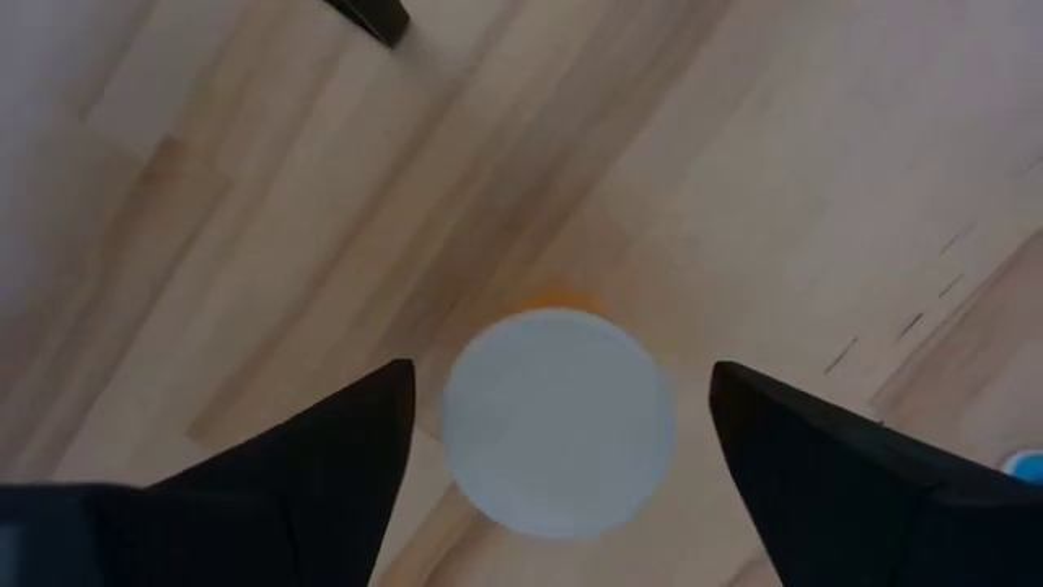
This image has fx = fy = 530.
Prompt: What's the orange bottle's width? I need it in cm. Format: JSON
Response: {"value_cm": 4.4}

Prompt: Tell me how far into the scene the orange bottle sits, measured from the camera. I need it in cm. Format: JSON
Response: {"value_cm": 9.8}

